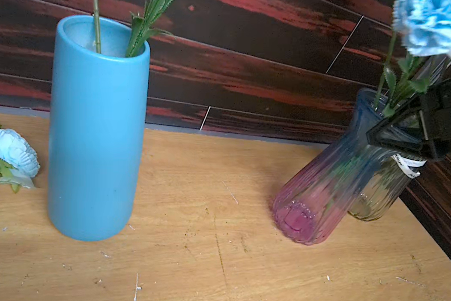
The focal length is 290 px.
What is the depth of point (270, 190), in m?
0.532
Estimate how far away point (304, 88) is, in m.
0.596
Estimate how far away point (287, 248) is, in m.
0.454
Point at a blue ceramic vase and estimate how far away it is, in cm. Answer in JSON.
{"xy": [95, 127], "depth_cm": 24.8}
